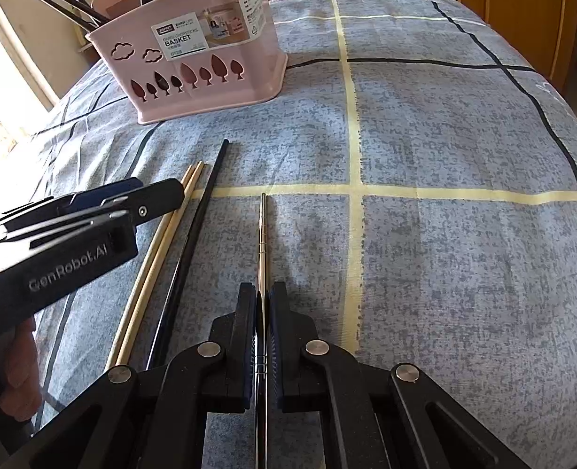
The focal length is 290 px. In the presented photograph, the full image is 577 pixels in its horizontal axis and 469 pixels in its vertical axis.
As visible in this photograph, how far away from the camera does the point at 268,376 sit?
10.7 cm

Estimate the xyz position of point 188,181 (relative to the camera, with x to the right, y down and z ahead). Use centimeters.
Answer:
(-6.6, -3.5, 18.1)

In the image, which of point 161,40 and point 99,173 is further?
point 99,173

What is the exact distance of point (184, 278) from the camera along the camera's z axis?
14.1 cm

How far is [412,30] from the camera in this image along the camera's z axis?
24.9 cm

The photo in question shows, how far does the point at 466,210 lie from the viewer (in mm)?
129

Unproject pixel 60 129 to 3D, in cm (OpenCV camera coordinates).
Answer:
(-33.0, -15.0, 30.4)

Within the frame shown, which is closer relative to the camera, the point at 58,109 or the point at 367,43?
the point at 367,43

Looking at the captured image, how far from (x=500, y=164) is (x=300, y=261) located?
135mm

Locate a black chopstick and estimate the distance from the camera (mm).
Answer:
(203,210), 161 mm

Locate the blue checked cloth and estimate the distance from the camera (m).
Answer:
[451,138], 0.152 m

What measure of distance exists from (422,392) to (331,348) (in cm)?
3.0

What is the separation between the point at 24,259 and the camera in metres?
0.060

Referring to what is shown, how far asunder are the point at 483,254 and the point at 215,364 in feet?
0.406

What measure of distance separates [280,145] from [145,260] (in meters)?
0.108

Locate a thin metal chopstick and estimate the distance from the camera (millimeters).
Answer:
(263, 233), 145 millimeters

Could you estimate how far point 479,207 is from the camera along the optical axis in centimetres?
12.7

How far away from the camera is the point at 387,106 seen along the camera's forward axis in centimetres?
17.8

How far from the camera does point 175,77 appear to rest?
204 millimetres

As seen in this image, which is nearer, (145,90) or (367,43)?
(145,90)

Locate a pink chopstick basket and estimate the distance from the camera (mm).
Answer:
[206,88], 211 mm
